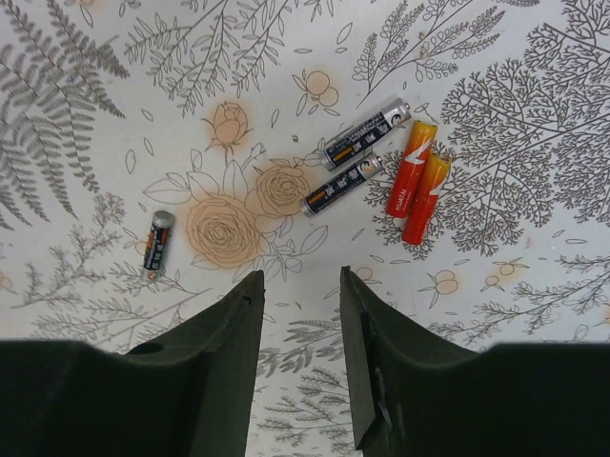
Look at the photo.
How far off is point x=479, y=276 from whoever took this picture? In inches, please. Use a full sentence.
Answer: In camera coordinates, point x=479, y=276 has a depth of 7.5 inches.
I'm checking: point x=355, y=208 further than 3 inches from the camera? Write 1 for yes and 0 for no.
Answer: 1
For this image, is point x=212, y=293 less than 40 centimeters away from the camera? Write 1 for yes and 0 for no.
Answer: 1
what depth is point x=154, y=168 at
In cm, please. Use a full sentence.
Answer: Point x=154, y=168 appears at a camera distance of 18.6 centimeters.
